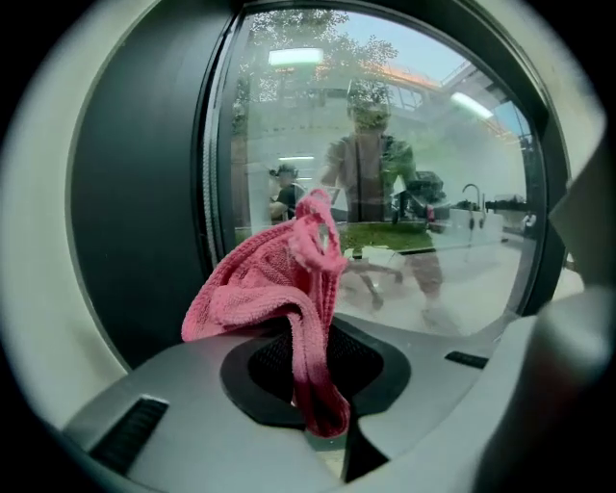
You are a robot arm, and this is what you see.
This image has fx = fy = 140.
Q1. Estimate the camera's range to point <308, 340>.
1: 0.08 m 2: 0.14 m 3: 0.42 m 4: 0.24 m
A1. 1

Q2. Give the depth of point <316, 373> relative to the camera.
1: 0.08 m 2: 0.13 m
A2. 1

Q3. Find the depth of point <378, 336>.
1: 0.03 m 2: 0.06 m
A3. 2

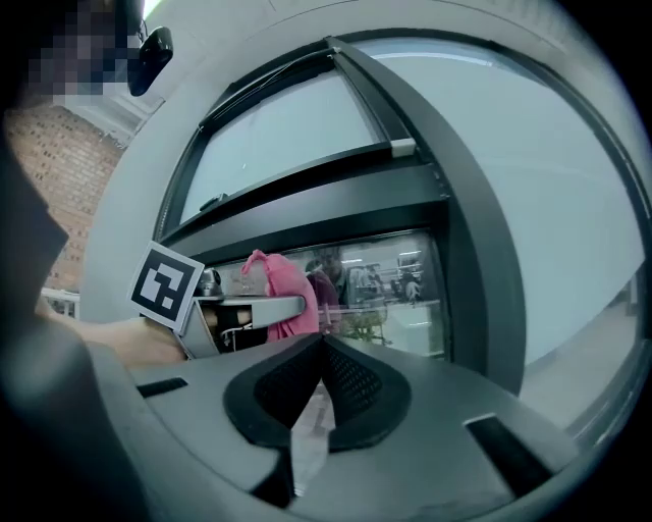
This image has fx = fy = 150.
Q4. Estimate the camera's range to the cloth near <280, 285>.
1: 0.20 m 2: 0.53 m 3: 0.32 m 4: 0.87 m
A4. 1

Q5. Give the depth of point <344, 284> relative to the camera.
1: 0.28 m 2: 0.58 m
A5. 1

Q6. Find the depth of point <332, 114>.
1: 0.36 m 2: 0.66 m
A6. 1

